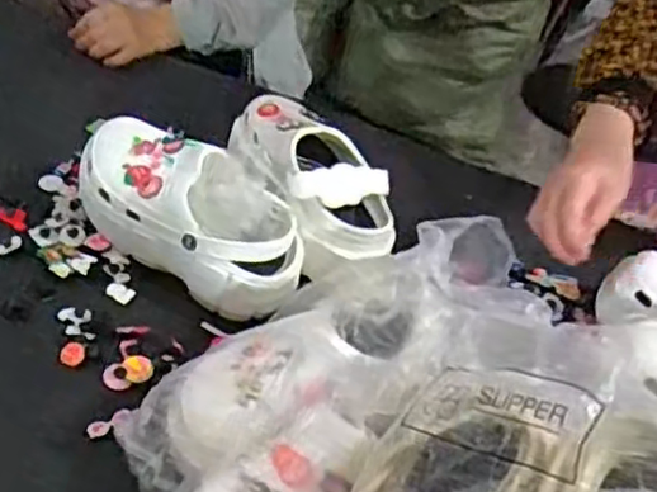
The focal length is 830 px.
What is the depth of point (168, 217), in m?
0.741
